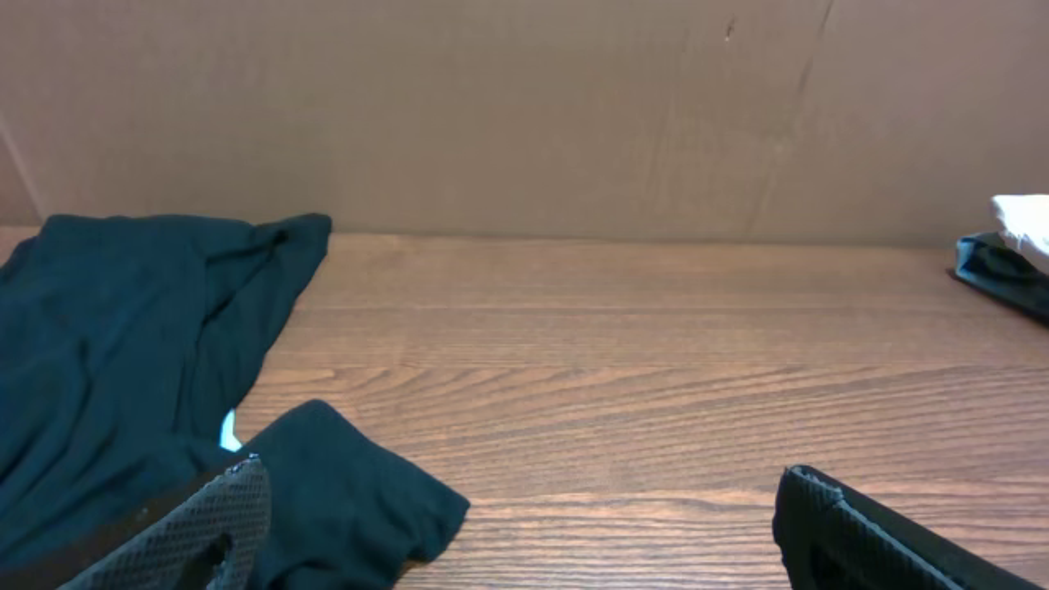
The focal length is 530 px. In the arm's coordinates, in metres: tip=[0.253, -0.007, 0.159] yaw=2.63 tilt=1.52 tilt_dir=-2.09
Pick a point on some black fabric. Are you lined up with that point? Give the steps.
Black fabric: pixel (148, 302)
Spot straight below the gripper: below the image
Error right in the image ~ -0.270 m
Error up in the image ~ 0.273 m
Image right, in the arm's axes = (cos(yaw), sin(yaw)) = (cos(2.63), sin(2.63)) = (-0.872, 0.490)
Image up, in the arm's axes = (-sin(yaw), cos(yaw)) = (-0.490, -0.872)
Move = error right * image right + error up * image up = -0.270 * (-0.872, 0.490) + 0.273 * (-0.490, -0.872) = (0.102, -0.370) m
New position = tip + move = (0.253, -0.007) + (0.102, -0.370) = (0.355, -0.377) m
Length of the move = sqrt(0.102**2 + (-0.370)**2) = 0.384 m
Lined up (within 0.02 m)? 0.384 >= 0.02, so no
